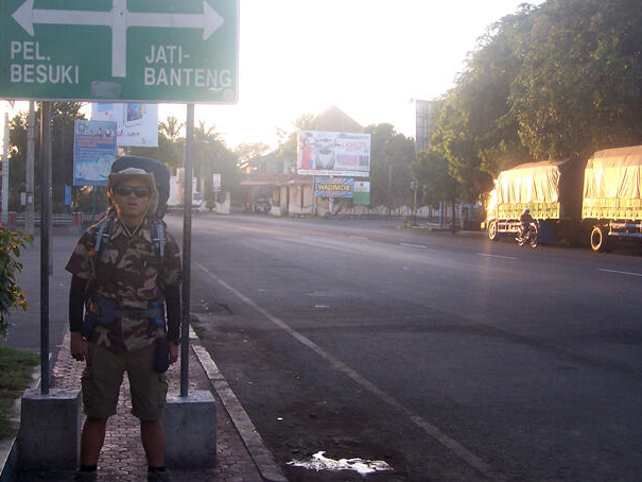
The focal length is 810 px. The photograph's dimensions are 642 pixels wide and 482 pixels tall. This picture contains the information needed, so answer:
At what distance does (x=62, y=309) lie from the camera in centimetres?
1151

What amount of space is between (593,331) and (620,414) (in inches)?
152

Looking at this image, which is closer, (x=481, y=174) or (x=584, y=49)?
(x=584, y=49)

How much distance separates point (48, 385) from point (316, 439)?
193 cm

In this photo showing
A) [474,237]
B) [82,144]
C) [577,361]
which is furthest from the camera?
[474,237]

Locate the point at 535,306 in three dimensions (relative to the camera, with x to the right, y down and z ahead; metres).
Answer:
(3.21, 0.98, 12.26)

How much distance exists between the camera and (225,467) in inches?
186

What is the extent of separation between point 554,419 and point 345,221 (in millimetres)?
60060

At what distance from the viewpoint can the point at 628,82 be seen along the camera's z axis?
91.8ft

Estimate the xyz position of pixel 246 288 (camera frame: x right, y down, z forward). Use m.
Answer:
(-1.39, 0.88, 15.02)

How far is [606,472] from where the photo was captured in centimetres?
496

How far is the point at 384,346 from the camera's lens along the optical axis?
902cm

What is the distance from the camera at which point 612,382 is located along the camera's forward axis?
23.8 ft

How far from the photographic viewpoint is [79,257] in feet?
12.9

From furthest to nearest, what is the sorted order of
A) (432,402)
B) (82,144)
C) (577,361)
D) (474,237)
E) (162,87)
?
1. (474,237)
2. (82,144)
3. (577,361)
4. (432,402)
5. (162,87)

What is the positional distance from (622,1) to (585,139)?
5369 millimetres

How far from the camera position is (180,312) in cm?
429

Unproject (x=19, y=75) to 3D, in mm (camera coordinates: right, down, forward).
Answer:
(-1765, -967, 4637)

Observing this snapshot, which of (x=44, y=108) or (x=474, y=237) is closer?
(x=44, y=108)

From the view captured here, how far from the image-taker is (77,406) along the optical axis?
459cm

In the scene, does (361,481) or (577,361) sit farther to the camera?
(577,361)

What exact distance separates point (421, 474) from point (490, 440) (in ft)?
2.89

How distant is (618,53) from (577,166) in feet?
14.5
